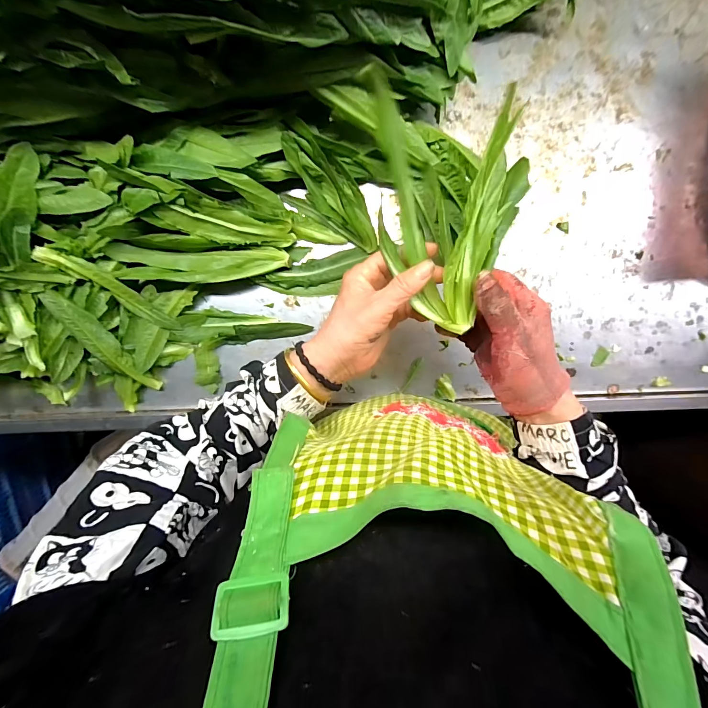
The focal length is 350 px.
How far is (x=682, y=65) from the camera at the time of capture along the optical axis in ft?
1.449

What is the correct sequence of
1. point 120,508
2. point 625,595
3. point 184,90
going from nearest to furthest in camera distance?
1. point 625,595
2. point 120,508
3. point 184,90

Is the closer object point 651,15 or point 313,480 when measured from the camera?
point 313,480

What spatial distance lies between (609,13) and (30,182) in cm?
69.7

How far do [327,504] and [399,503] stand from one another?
45mm

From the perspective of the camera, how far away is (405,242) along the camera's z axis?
311 millimetres

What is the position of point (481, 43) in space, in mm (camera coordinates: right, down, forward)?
(157, -384, 432)

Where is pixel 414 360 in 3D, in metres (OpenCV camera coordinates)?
(0.083, 0.010, 0.480)

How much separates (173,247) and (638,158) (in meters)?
0.605

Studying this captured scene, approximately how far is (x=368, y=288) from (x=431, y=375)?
0.224 m

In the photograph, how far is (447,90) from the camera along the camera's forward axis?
1.231 ft

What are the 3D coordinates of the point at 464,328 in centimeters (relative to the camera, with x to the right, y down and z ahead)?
(10.1, -2.3, 31.9)

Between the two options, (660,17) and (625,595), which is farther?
(660,17)

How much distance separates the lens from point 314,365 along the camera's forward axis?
12.22 inches

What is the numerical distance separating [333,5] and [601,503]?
0.419 m

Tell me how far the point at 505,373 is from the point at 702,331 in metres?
0.405

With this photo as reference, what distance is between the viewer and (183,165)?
370 mm

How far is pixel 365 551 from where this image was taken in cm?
18.1

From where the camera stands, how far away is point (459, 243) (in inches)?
11.95

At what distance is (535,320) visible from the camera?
0.295m

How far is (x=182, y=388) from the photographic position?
1.575 feet

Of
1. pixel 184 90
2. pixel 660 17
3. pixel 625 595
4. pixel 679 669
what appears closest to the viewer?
pixel 679 669
